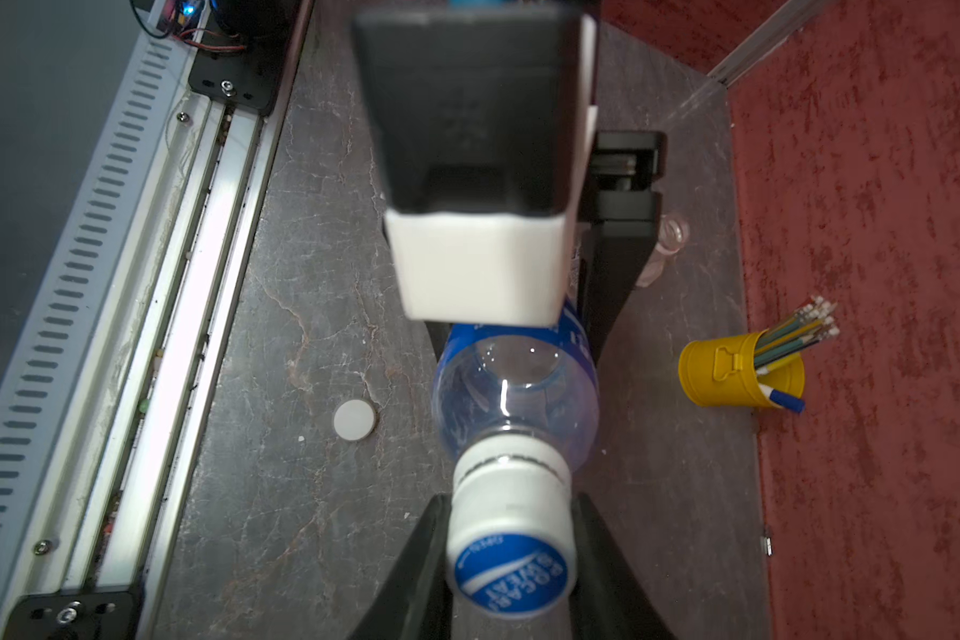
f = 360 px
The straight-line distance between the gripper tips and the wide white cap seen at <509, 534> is 2.6 cm.
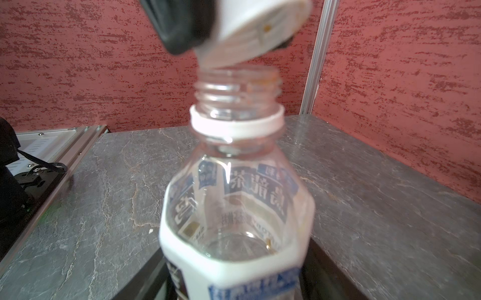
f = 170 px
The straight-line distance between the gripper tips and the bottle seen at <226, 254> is 3.4 cm.
